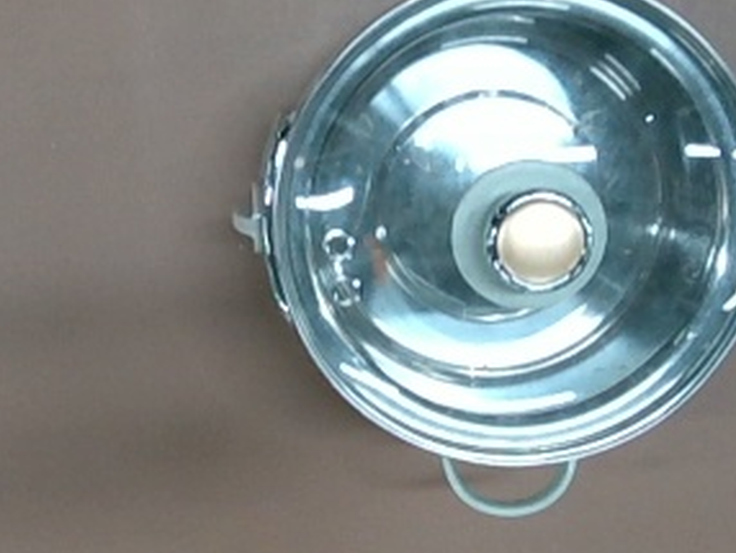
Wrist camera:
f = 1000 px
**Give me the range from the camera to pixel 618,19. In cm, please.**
roughly 48.2 centimeters

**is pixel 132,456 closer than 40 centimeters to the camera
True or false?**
false

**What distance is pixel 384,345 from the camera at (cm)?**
roughly 52.9 centimeters

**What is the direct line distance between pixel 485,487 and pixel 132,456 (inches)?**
roughly 8.9 inches

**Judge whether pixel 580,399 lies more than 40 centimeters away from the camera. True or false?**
true

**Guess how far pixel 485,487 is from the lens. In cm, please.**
roughly 63.9 centimeters

